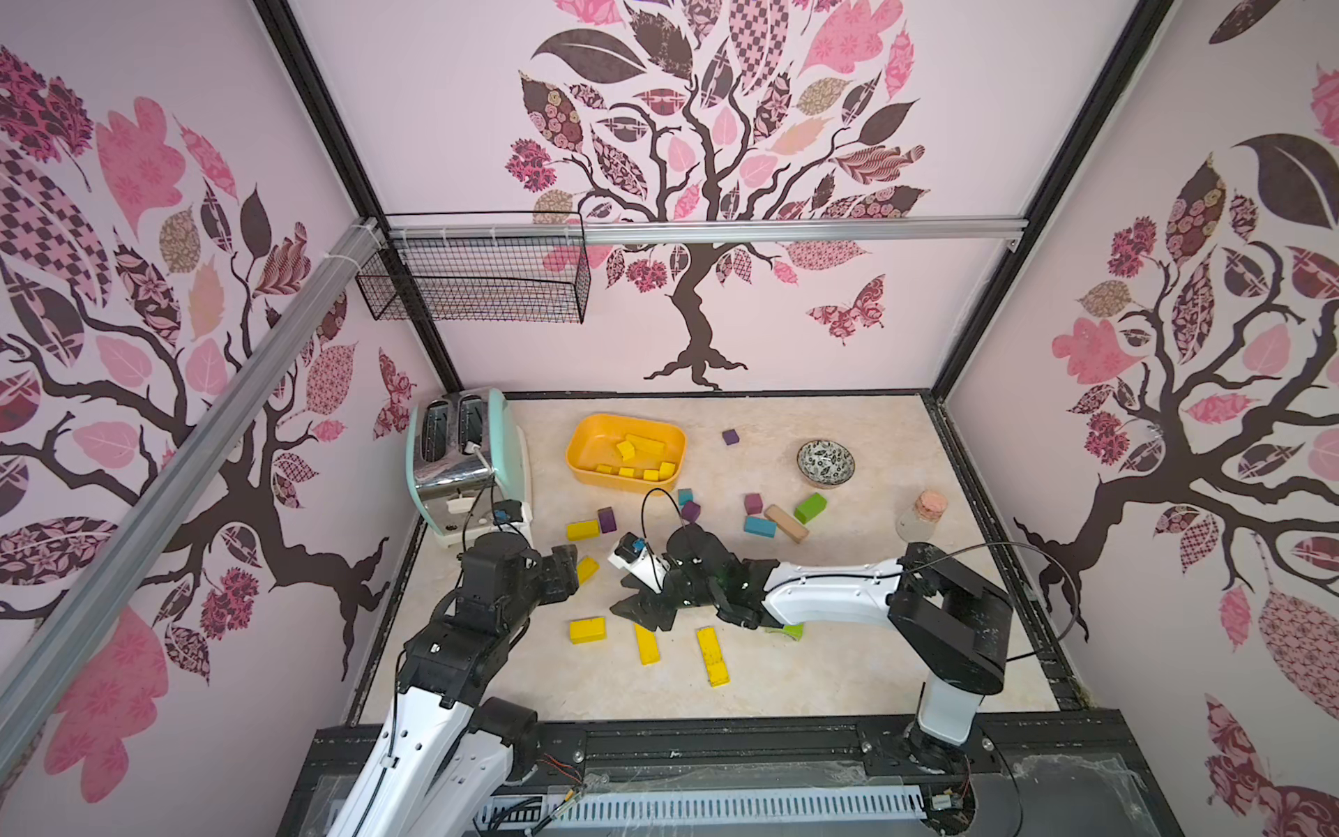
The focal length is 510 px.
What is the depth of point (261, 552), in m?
0.683
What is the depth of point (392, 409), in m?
0.999
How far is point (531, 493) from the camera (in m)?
1.045
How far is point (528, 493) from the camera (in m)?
1.034
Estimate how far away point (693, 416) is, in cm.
121.7
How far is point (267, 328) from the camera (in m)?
0.691
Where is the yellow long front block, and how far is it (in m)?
(708, 636), 0.859 m
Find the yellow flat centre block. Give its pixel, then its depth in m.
(645, 448), 1.116 m
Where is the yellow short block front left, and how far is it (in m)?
(588, 630), 0.855 m
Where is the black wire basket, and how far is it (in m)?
(473, 282), 1.236 m
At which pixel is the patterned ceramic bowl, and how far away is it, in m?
(822, 462), 1.089 m
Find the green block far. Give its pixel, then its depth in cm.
(814, 507), 102.6 cm
